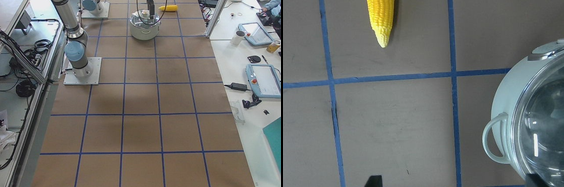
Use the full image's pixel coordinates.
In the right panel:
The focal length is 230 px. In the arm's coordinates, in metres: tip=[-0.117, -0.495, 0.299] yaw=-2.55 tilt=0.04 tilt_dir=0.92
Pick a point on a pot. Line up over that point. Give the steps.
Pot: pixel (504, 120)
Going straight down, the gripper lands at: (445, 107)
Offset right in the picture ≈ 0.081 m
Offset up in the picture ≈ 0.001 m
Picture right, in the arm's axes = (cos(yaw), sin(yaw)) = (cos(-2.55), sin(-2.55)) = (-0.830, -0.558)
Picture up, in the arm's axes = (-sin(yaw), cos(yaw)) = (0.558, -0.830)
Move = offset right × picture right + offset up × picture up = 0.081 × (-0.830, -0.558) + 0.001 × (0.558, -0.830) = (-0.067, -0.046) m
Goal = tip + move = (-0.117, -0.495) + (-0.067, -0.046) = (-0.184, -0.541) m
Distance to move = √((-0.067)² + (-0.046)²) = 0.081 m
Lined up to begin with (within 0.02 m)? 0.081 ≥ 0.02, so no
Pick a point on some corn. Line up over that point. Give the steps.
Corn: pixel (381, 5)
Going straight down, the gripper lands at: (445, 107)
Offset right in the picture ≈ -0.108 m
Offset up in the picture ≈ 0.183 m
Picture right, in the arm's axes = (cos(yaw), sin(yaw)) = (cos(-2.55), sin(-2.55)) = (-0.830, -0.558)
Picture up, in the arm's axes = (-sin(yaw), cos(yaw)) = (0.558, -0.830)
Move = offset right × picture right + offset up × picture up = -0.108 × (-0.830, -0.558) + 0.183 × (0.558, -0.830) = (0.192, -0.092) m
Goal = tip + move = (-0.117, -0.495) + (0.192, -0.092) = (0.075, -0.587) m
Distance to move = √(0.192² + (-0.092)²) = 0.213 m
Lined up to begin with (within 0.02 m)? 0.213 ≥ 0.02, so no
